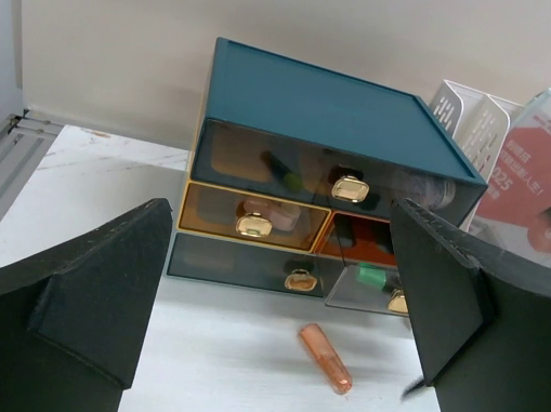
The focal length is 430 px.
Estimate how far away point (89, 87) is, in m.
0.70
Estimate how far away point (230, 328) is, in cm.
48.9
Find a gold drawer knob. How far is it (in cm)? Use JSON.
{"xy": [251, 225], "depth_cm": 46.5}
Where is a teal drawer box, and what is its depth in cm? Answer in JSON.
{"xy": [297, 132], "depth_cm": 43.5}
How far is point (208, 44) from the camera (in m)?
0.68
